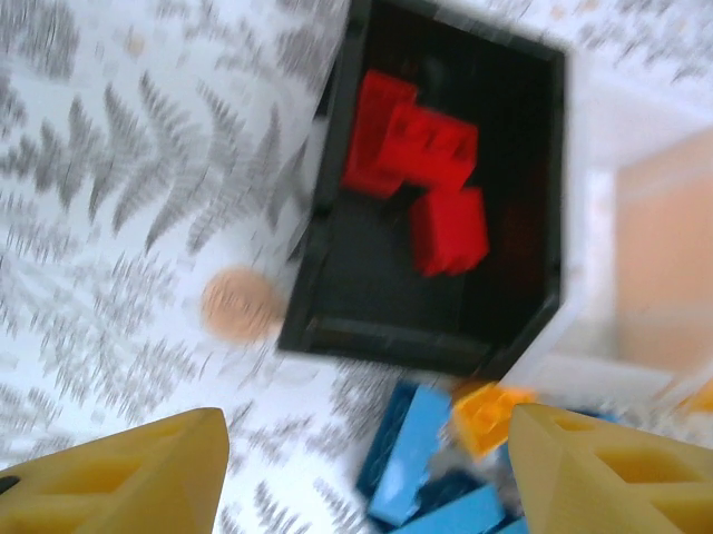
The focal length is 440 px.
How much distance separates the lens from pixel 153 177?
233mm

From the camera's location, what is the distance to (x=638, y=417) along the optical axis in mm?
291

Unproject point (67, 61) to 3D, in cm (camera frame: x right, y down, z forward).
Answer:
(-15.8, -11.1, 23.2)

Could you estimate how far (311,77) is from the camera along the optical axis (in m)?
0.27

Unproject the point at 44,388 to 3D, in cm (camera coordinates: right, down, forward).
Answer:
(-14.8, 5.7, 20.0)

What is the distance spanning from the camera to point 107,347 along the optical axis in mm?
211

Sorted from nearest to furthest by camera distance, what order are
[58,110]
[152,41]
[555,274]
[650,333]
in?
1. [555,274]
2. [58,110]
3. [152,41]
4. [650,333]

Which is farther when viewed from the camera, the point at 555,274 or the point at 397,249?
the point at 397,249

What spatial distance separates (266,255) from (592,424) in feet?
0.63

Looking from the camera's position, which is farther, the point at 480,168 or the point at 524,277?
the point at 480,168

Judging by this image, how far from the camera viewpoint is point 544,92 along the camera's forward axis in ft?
0.74

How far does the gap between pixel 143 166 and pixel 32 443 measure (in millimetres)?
143

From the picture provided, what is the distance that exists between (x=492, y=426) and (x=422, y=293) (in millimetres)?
84

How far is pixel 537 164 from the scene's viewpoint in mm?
219

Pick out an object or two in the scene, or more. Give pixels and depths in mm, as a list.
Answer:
- table (123, 200): 226 mm

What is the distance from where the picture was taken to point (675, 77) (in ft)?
1.21

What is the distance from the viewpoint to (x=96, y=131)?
0.751ft

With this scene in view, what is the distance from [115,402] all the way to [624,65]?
434 mm
